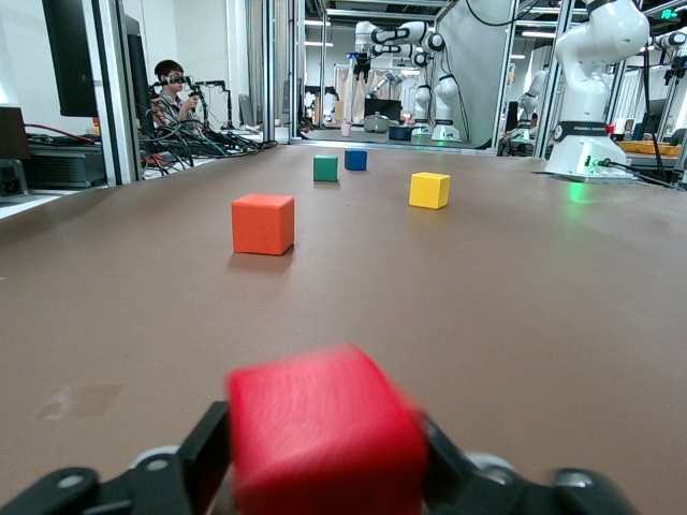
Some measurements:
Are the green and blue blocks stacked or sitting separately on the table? They are sitting separately on the table.
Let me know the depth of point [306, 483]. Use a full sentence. The estimated depth of point [306, 483] from the camera is 4.2 inches.
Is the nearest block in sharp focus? No, the nearest block looks blurry.
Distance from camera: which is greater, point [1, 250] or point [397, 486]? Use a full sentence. Between point [1, 250] and point [397, 486], the object deeper in the scene is point [1, 250].
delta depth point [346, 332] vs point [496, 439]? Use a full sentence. Point [346, 332] is more remote from the camera than point [496, 439] by 3.3 inches.
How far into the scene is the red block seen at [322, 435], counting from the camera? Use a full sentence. From where the picture was taken, the red block seen at [322, 435] is about 4.5 inches away.
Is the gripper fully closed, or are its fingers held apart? Its fingers are held apart, with a red block between them.
